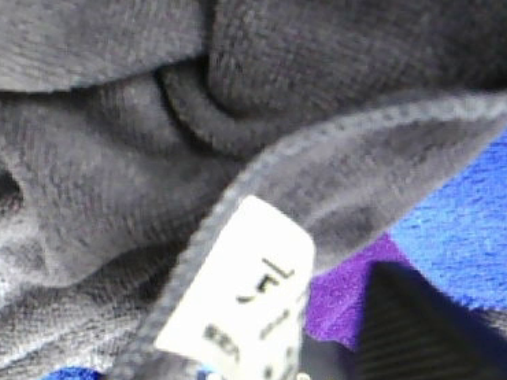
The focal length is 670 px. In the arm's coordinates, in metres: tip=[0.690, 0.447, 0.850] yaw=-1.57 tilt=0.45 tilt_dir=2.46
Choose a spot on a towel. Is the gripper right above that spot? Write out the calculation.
Towel: pixel (62, 14)
Spot straight below the gripper: (154, 312)
Error right in the picture ≈ -0.021 m
Error up in the picture ≈ 0.048 m
Picture right, in the arm's axes = (cos(yaw), sin(yaw)) = (cos(-1.57), sin(-1.57)) = (0.001, -1.000)
Picture up, in the arm's axes = (-sin(yaw), cos(yaw)) = (1.000, 0.001)
Move = error right × picture right + error up × picture up = -0.021 × (0.001, -1.000) + 0.048 × (1.000, 0.001) = (0.048, 0.021) m
New position = tip + move = (0.690, 0.447) + (0.048, 0.021) = (0.738, 0.468) m
Length of the move = √(0.048² + 0.021²) = 0.052 m
Lined up (within 0.02 m)? 0.052 ≥ 0.02, so no
